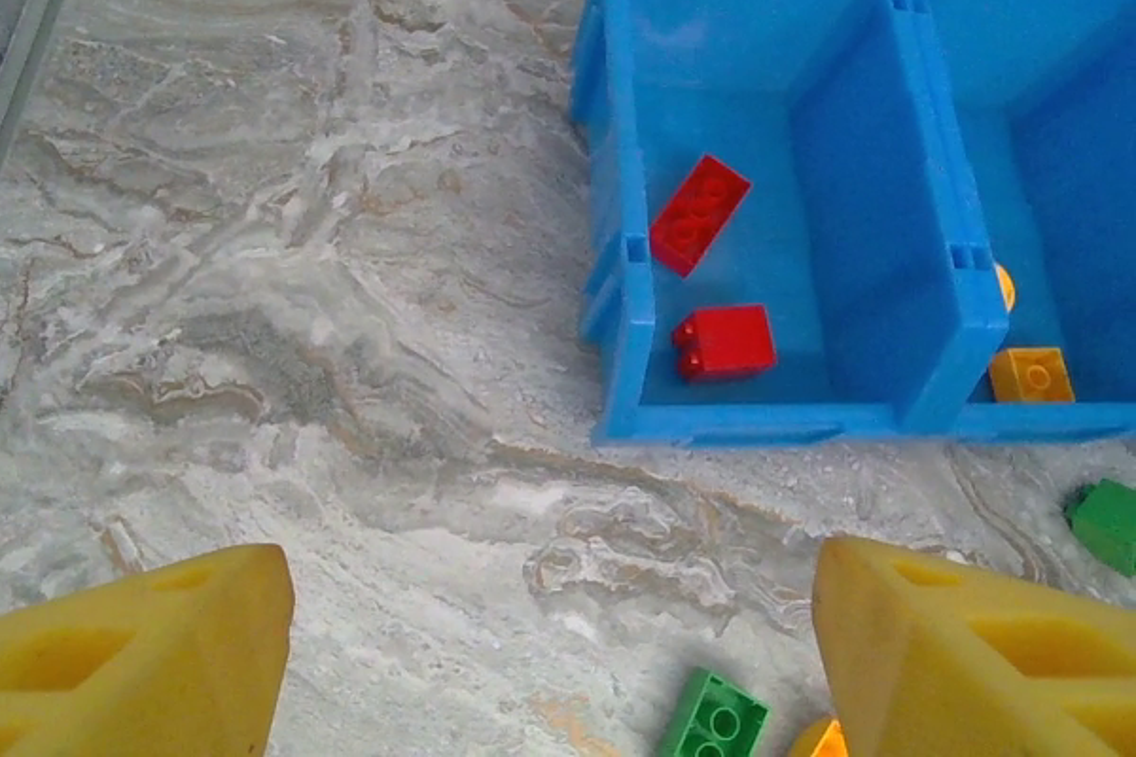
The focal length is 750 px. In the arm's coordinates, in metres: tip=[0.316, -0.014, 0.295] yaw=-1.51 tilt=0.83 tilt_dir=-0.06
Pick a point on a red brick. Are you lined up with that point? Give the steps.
Red brick: pixel (724, 341)
Spot straight below the gripper: (472, 595)
Error right in the image ~ 0.120 m
Error up in the image ~ 0.119 m
Image right, in the arm's axes = (cos(yaw), sin(yaw)) = (cos(-1.51), sin(-1.51)) = (0.061, -0.998)
Image up, in the arm's axes = (-sin(yaw), cos(yaw)) = (0.998, 0.061)
Move = error right * image right + error up * image up = 0.120 * (0.061, -0.998) + 0.119 * (0.998, 0.061) = (0.126, -0.113) m
New position = tip + move = (0.316, -0.014) + (0.126, -0.113) = (0.442, -0.127) m
Distance to move = sqrt(0.126**2 + (-0.113)**2) = 0.169 m
Lined up (within 0.02 m)? 0.169 >= 0.02, so no
